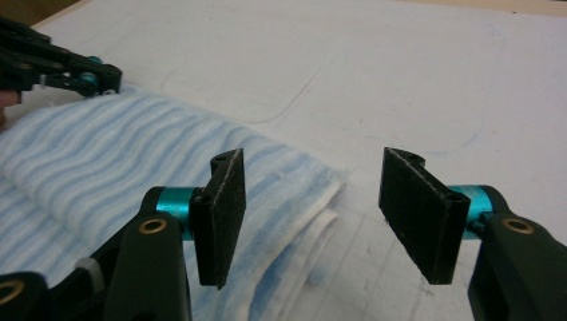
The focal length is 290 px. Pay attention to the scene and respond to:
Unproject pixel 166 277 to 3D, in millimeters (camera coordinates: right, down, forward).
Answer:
(-21, 21, 51)

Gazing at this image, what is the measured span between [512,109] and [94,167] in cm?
30.7

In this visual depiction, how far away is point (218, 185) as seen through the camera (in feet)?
0.262

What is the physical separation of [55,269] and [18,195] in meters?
0.089

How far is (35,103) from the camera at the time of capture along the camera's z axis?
12.08 inches

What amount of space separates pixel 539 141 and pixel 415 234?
0.537 ft

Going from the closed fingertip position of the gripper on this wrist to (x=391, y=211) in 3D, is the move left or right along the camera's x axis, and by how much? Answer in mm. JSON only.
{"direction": "right", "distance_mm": 28}

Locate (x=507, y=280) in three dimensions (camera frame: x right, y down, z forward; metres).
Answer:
(0.043, 0.023, 0.055)

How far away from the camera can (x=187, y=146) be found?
0.213m

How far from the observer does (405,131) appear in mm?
204

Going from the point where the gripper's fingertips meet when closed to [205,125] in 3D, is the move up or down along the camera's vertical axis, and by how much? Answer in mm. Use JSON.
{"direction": "up", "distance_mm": 36}

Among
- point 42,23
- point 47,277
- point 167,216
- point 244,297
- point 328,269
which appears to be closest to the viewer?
point 167,216

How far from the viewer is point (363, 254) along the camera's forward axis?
0.517ft

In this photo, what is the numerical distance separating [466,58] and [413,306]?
21.0cm

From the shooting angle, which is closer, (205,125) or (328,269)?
(328,269)

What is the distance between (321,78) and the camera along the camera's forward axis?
0.256 meters

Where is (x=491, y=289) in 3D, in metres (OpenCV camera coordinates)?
(0.046, 0.028, 0.064)

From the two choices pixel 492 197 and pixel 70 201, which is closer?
pixel 492 197

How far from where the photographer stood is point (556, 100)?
201 mm

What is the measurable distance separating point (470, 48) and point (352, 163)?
0.534 feet

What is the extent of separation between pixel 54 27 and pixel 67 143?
0.329m

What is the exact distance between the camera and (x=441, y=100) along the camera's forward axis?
21.8 centimetres

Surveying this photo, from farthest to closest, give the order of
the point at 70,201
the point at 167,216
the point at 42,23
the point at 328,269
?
the point at 42,23 > the point at 70,201 > the point at 328,269 > the point at 167,216

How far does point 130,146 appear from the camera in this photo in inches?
8.77

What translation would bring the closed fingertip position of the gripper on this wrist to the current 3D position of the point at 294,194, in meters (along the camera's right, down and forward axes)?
(-0.002, 0.011, 0.054)

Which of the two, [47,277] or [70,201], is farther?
[70,201]

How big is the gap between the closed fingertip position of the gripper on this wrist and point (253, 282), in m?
0.059
